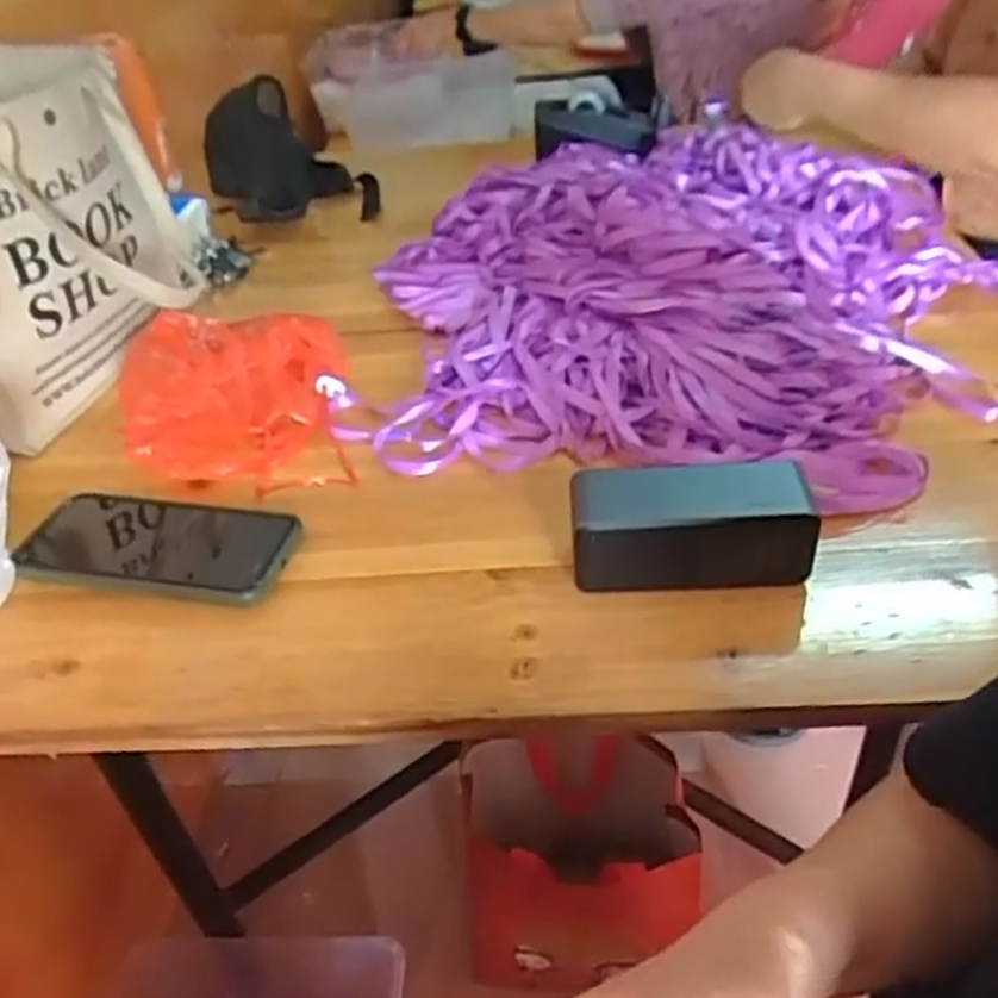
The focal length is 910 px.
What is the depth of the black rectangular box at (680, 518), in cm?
50.6
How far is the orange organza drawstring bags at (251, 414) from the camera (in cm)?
64.4
